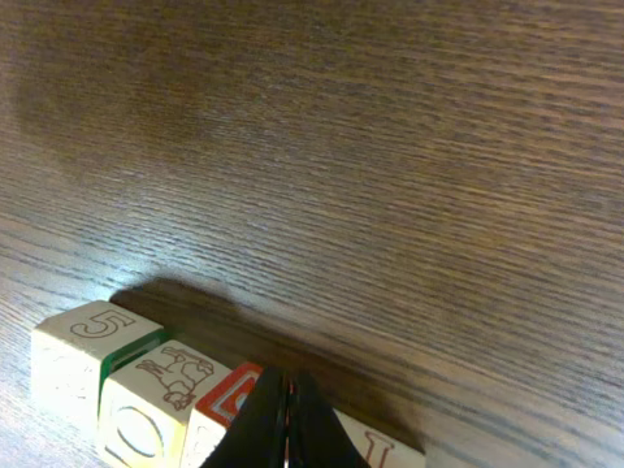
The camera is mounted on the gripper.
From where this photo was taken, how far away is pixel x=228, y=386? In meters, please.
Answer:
Roughly 0.121 meters.
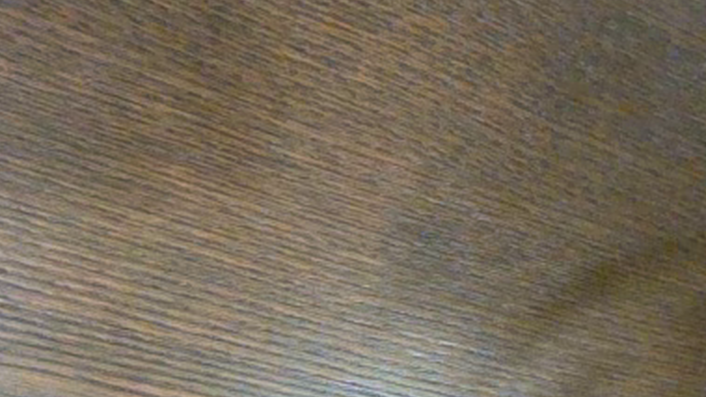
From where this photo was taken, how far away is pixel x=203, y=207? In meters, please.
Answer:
Roughly 0.128 meters.
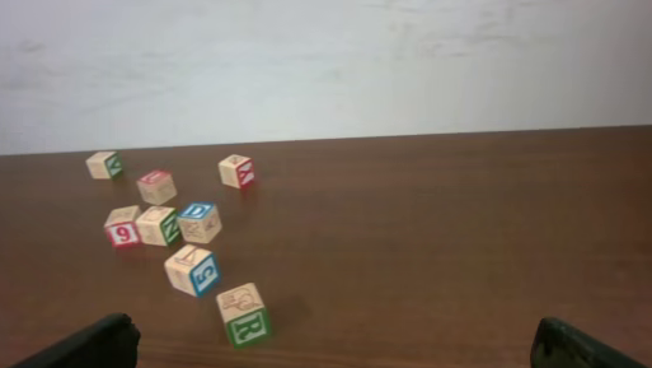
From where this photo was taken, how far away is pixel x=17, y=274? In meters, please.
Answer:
Roughly 0.417 meters.
